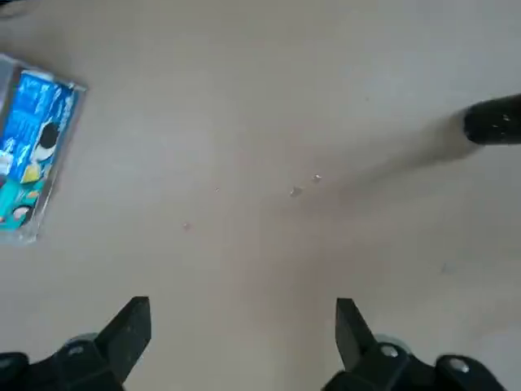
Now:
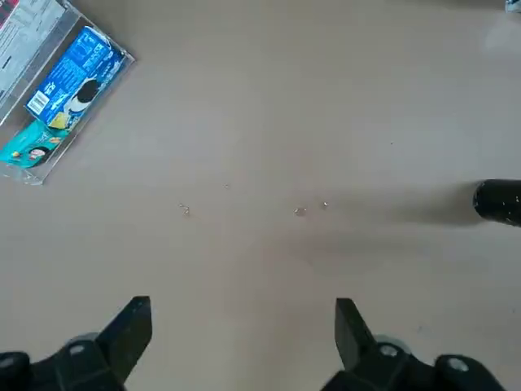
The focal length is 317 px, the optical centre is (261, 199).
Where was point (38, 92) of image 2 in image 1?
[1, 152]
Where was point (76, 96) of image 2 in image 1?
[38, 144]
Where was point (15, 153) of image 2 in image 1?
[1, 218]
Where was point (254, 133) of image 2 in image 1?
[227, 127]
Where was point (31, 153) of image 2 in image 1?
[14, 214]
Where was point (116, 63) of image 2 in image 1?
[68, 98]
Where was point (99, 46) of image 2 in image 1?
[44, 87]
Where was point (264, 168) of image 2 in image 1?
[247, 159]
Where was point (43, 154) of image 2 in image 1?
[26, 211]
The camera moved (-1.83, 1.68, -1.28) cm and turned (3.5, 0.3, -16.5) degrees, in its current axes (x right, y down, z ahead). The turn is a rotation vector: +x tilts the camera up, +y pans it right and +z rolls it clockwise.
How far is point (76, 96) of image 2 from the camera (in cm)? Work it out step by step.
In image 1: (38, 144)
Lens distortion: small
Without the rotation = (38, 144) rotated by (-3.5, -0.3, 16.5) degrees = (61, 103)
Disparity in x = 61 - 76 = -15 px
Pixels from centre = 61 - 261 = -200 px
Depth = (focal length · move right - pixels from centre · move ahead) / disparity = (317 · (-1.83) - (-200) · (-1.28)) / (-15) = (-580.11 - 256) / (-15) = -836.11 / (-15) = 55.7 cm
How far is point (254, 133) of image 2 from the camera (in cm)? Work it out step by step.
In image 1: (227, 127)
Lens distortion: small
Without the rotation = (227, 127) rotated by (-3.5, -0.3, 16.5) degrees = (245, 140)
Disparity in x = 245 - 254 = -9 px, too small to triangulate
Depth ≈ 62.2 cm
